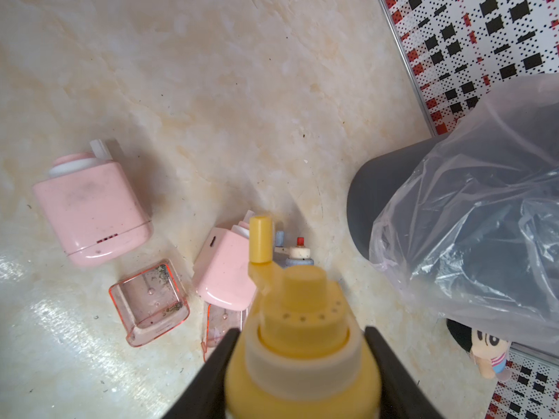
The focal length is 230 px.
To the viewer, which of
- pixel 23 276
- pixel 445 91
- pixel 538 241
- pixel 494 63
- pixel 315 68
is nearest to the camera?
pixel 538 241

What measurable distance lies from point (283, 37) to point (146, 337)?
39.6cm

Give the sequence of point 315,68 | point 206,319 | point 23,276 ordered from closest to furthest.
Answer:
1. point 23,276
2. point 206,319
3. point 315,68

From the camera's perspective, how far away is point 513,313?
17.1 cm

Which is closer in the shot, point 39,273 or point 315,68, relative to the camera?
point 39,273

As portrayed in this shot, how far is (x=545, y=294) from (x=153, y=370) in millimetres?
364

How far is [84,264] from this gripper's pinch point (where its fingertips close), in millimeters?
175

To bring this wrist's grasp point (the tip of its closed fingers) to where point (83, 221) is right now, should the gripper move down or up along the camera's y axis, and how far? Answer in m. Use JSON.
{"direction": "up", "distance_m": 0.041}

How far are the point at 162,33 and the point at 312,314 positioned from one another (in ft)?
1.102

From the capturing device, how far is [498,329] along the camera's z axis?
20.6 centimetres

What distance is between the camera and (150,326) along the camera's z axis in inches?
10.60

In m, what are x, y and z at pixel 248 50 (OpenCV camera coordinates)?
(-0.041, -0.202, 0.322)

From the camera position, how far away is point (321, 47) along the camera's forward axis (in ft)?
1.225

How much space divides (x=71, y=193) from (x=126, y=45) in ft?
0.578

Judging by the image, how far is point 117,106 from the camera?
0.261m

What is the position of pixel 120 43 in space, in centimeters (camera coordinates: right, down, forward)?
(-16.6, -16.4, 26.3)

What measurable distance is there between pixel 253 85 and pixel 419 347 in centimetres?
55.5

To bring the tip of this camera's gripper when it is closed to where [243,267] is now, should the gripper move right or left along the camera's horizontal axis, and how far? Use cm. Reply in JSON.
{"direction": "left", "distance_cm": 4.2}

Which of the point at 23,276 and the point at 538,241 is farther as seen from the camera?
the point at 23,276

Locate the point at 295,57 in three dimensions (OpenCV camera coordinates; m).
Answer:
(0.026, -0.215, 0.353)

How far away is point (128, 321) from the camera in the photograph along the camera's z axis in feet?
0.856

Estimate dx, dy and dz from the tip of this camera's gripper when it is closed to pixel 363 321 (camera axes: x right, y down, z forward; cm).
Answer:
(13.9, 13.3, 30.6)

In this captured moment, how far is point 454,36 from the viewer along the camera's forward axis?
41.7 cm

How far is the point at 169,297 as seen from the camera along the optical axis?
277 mm

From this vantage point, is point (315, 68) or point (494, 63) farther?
point (494, 63)

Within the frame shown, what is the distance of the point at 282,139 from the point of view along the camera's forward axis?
1.122 feet

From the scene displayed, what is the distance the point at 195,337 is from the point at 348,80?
16.76 inches
